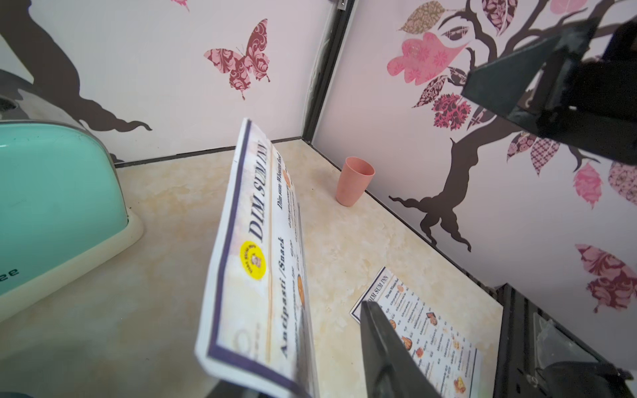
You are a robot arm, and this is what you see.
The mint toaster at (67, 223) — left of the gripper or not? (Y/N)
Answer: Y
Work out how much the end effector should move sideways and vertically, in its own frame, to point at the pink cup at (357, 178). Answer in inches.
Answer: It's 3.3 inches right and 4.8 inches down in the gripper's frame.
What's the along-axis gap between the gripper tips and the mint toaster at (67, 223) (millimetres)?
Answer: Around 143 millimetres to go.
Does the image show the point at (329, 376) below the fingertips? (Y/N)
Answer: Y.
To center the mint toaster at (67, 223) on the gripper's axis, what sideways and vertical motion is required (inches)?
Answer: Move 11.1 inches left and 2.1 inches down.
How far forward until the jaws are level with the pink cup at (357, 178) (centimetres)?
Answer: Close to 41.2 centimetres.
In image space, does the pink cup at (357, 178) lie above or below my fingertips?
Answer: The pink cup at (357, 178) appears above the fingertips in the photo.
